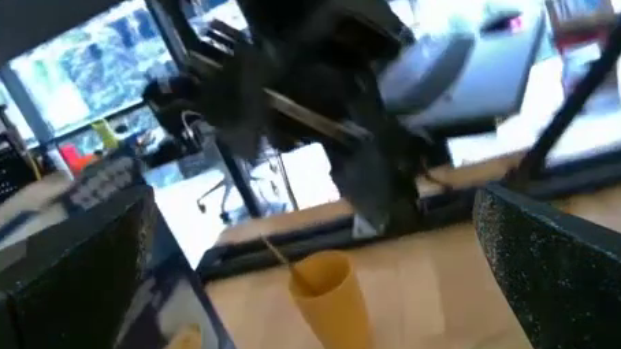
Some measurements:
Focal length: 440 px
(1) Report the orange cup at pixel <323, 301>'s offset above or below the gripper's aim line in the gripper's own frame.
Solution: down by 0.282 metres
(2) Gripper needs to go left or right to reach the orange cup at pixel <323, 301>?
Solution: right
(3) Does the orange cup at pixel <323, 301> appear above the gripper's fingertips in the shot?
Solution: no
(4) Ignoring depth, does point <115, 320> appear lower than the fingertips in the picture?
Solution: yes
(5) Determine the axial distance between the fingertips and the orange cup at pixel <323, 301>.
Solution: 0.282 metres
